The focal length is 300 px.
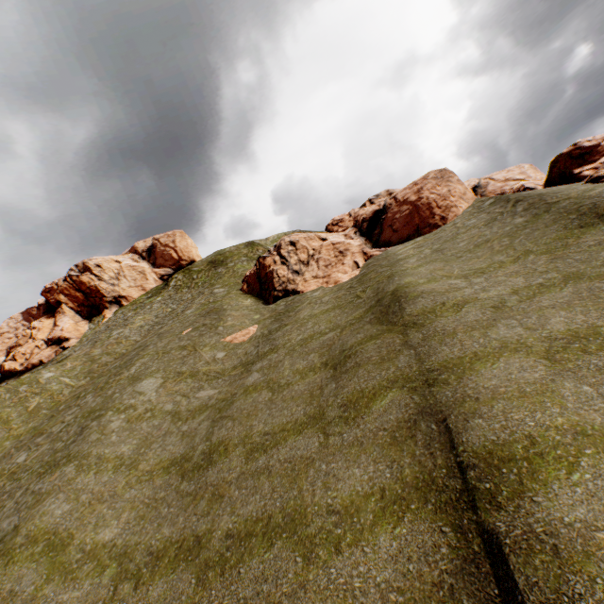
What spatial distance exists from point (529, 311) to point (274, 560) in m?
9.39

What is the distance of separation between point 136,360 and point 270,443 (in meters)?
19.1

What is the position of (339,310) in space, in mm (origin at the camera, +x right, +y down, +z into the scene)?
(2245, 483, 18188)

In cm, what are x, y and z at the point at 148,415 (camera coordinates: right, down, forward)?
(-830, 615, 1634)

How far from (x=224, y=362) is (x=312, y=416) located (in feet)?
36.4

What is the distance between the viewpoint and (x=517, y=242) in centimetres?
1398

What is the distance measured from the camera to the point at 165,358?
2252 cm

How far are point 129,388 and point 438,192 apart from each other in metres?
27.2

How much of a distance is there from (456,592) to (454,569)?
0.92ft

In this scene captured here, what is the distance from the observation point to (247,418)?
481 inches

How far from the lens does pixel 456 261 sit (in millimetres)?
15375

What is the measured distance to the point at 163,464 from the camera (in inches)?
489

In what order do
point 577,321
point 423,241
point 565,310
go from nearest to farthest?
point 577,321 → point 565,310 → point 423,241

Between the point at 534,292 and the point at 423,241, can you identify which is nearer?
the point at 534,292

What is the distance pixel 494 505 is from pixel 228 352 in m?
18.1

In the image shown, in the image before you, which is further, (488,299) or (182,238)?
(182,238)

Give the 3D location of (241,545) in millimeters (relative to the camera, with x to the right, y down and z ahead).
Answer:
(-1450, 5787, 7191)

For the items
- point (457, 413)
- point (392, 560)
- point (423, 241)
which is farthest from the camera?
point (423, 241)

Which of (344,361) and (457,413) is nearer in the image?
(457,413)

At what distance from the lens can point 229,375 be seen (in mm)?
17625

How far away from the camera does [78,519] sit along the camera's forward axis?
1100 cm

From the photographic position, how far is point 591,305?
8250mm

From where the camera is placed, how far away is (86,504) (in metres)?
11.6
